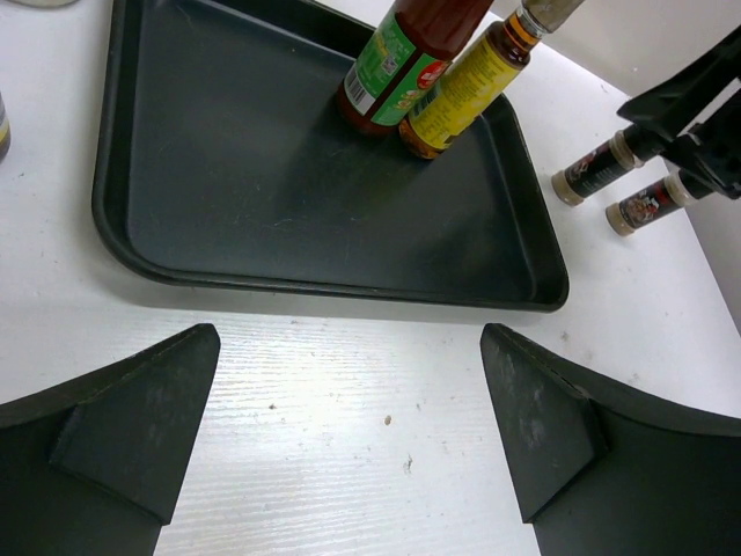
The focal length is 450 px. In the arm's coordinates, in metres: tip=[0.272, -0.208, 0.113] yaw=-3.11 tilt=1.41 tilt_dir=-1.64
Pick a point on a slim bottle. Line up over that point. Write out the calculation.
Slim bottle: pixel (420, 35)
Spot straight below the gripper: (245, 400)
Gap right in the image ≈ 0.050 m
Gap up in the image ≈ 0.207 m
Image right, in the arm's axes = (cos(yaw), sin(yaw)) = (cos(-3.11), sin(-3.11)) = (-1.000, -0.032)
Image up, in the arm's axes = (-sin(yaw), cos(yaw)) = (0.032, -1.000)
Move = gap right * image right + gap up * image up = 0.050 * (-1.000, -0.032) + 0.207 * (0.032, -1.000) = (-0.043, -0.209) m
Goal = tip + move = (0.272, -0.208) + (-0.043, -0.209) = (0.229, -0.417) m
Distance to move = sqrt((-0.043)^2 + (-0.209)^2) = 0.213 m
Already lined up (within 0.02 m)? 0.213 >= 0.02, so no
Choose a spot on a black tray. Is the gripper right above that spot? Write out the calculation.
Black tray: pixel (235, 182)
Spot straight below the gripper: (245, 400)
Gap right in the image ≈ -0.024 m
Gap up in the image ≈ 0.126 m
Image right, in the arm's axes = (cos(yaw), sin(yaw)) = (cos(-3.11), sin(-3.11)) = (-1.000, -0.032)
Image up, in the arm's axes = (-sin(yaw), cos(yaw)) = (0.032, -1.000)
Move = gap right * image right + gap up * image up = -0.024 * (-1.000, -0.032) + 0.126 * (0.032, -1.000) = (0.028, -0.125) m
Goal = tip + move = (0.272, -0.208) + (0.028, -0.125) = (0.300, -0.333) m
Distance to move = sqrt(0.028^2 + (-0.125)^2) = 0.128 m
Lined up (within 0.02 m)? 0.128 >= 0.02, so no
